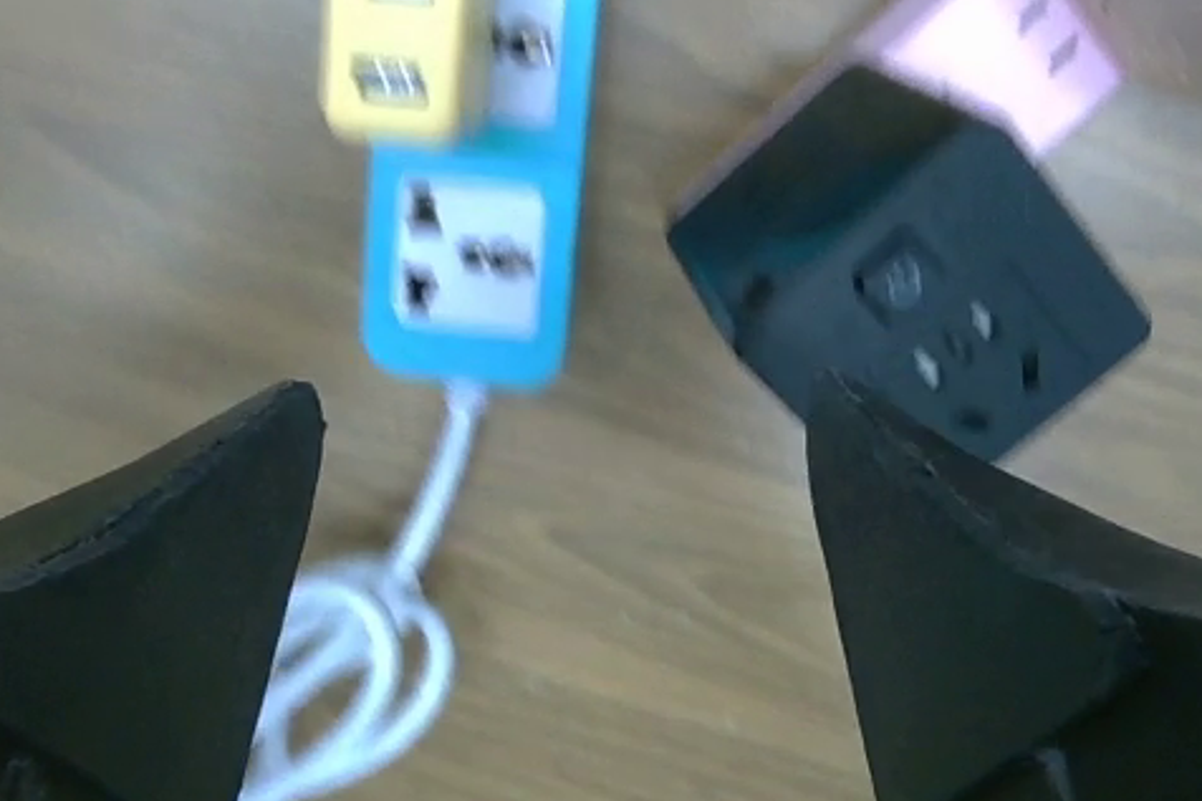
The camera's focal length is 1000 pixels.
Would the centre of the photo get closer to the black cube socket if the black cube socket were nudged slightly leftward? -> yes
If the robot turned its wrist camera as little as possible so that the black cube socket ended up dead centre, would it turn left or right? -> right
